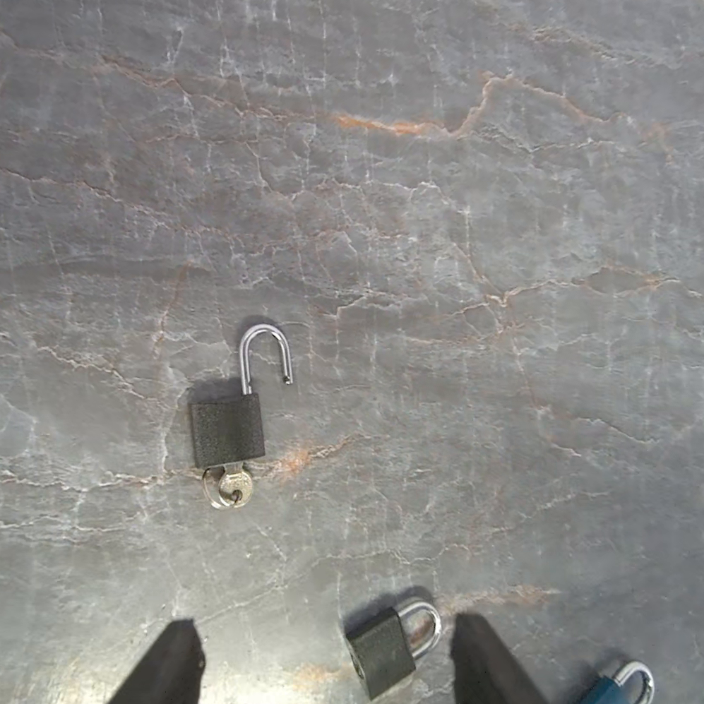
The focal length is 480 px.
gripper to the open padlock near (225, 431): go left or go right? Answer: left
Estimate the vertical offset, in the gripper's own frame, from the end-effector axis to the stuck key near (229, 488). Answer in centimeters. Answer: down by 5.5
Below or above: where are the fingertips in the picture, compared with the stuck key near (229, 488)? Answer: below
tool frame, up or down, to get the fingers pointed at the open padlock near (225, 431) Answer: down
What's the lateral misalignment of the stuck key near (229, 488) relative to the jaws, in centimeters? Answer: left by 3.9
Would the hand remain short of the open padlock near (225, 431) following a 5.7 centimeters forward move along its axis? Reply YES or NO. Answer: YES
